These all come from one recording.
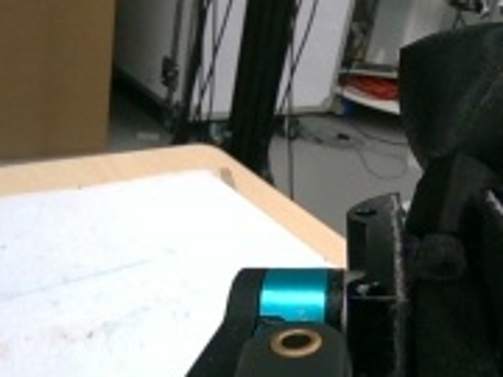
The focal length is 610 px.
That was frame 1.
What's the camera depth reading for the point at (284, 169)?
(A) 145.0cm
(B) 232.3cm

B

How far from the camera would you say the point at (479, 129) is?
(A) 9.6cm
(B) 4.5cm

A

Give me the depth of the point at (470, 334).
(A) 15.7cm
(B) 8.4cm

B

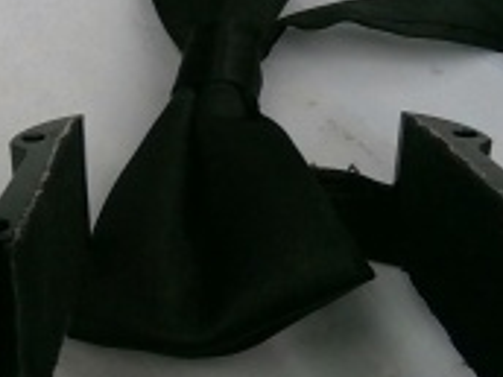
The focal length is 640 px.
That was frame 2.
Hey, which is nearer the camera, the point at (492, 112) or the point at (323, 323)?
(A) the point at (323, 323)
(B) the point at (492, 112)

A

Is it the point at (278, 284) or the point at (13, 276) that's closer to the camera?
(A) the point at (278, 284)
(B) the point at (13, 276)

B

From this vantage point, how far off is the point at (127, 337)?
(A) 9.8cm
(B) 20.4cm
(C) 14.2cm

A

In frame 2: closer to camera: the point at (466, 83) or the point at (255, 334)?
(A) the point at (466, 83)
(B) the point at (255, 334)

B

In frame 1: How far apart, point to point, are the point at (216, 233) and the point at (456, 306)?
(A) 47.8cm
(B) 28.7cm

A

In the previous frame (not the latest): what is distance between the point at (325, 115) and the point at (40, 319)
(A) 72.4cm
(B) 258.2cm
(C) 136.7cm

B

